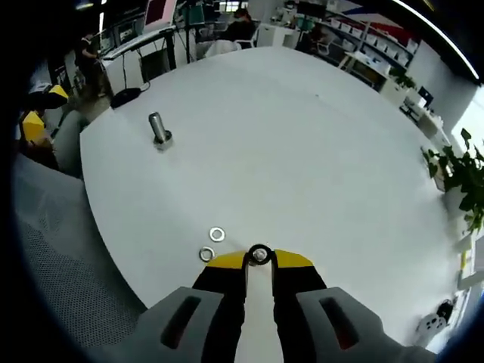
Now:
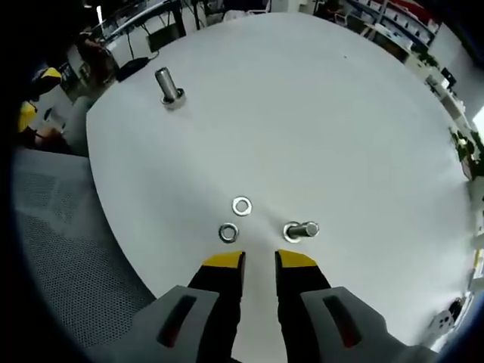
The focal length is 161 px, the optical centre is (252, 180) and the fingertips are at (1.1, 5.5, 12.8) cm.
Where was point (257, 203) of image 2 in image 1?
[229, 232]
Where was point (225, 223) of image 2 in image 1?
[204, 247]
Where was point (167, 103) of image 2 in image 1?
[157, 143]
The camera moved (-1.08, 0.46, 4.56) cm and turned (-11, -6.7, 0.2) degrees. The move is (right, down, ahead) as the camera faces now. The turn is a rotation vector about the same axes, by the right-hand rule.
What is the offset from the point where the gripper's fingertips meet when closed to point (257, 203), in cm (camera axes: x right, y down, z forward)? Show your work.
In image 1: (229, 232)
Lens distortion: small
Corrected for the turn = (229, 232) rotated by (11, 6.7, -0.2) degrees = (249, 199)
Shift in x = 249 - 257 = -8 px, too small to triangulate
Depth ~ 15.5 cm
Right of the camera = (x - centre x) * depth / focal length = (257 - 252) * 15.5 / 161 = 0.5 cm
Down from the camera = (y - centre y) * depth / focal length = (203 - 180) * 15.5 / 161 = 2.2 cm
From the fingertips = (right, down, depth) - fingertips = (0.5, 2.2, 15.5) - (1.1, 5.5, 12.8) = (-0.6, -3.3, 2.7) cm
Between the fingers? no
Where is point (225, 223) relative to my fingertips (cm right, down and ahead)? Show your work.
In image 1: (204, 247)
Lens distortion: too large to triangulate
Depth ~ 14.8 cm
Right of the camera ~ -2.6 cm
Down from the camera ~ 4.1 cm
From the fingertips = (right, down, depth) - fingertips = (-2.6, 4.1, 14.8) - (1.1, 5.5, 12.8) = (-3.7, -1.4, 2.0) cm
Between the fingers? no
